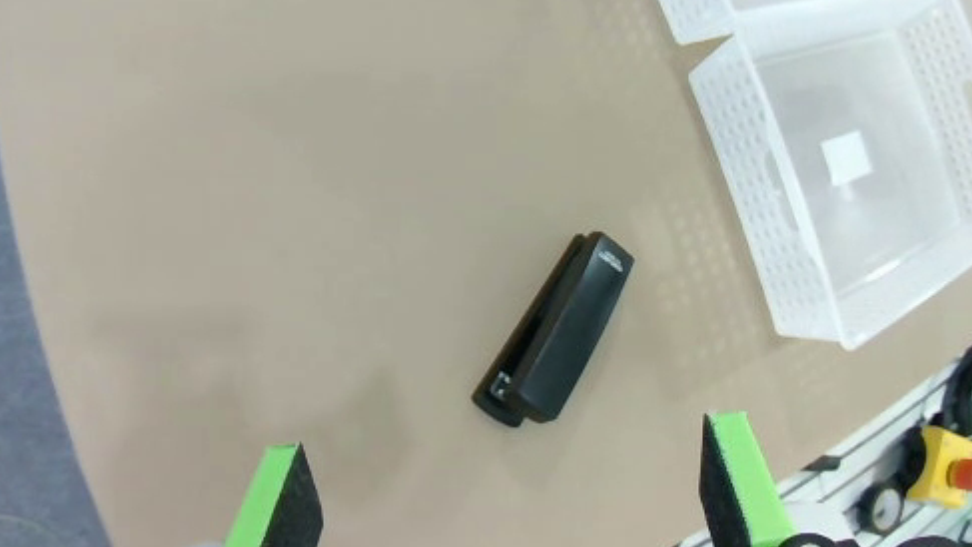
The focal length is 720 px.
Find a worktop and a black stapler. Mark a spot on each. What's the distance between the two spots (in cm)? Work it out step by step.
Worktop: pixel (296, 114), depth ≈ 40.4 cm
Black stapler: pixel (553, 330), depth ≈ 37.7 cm
Gap in the image plane ≈ 18.5 cm
Depth gap = 40.4 - 37.7 = 2.7 cm
Distance = √(gap in the image plane² + depth gap²) = √(18.5² + 2.7²) = 18.7 cm
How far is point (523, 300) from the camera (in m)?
0.423
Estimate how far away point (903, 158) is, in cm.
52.4
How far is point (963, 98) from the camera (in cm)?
50.5
